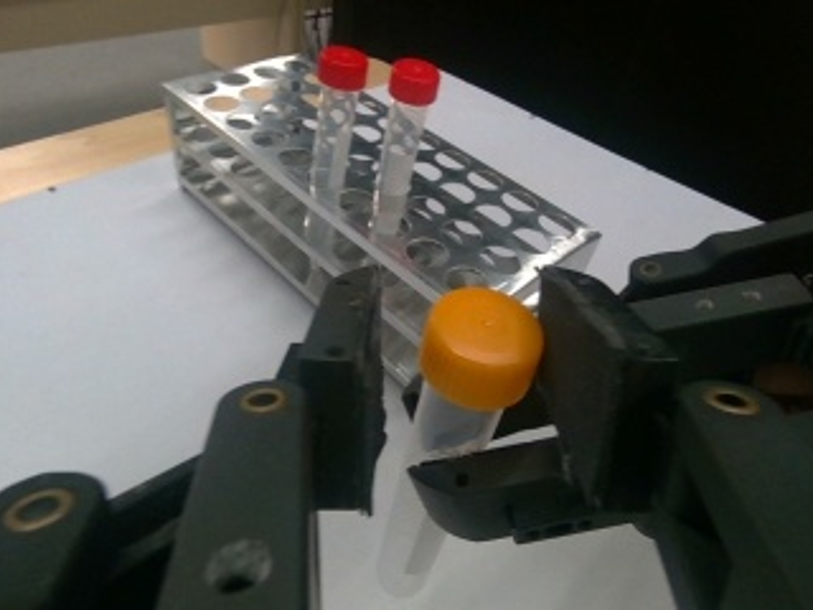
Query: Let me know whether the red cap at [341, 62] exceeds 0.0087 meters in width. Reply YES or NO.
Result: YES.
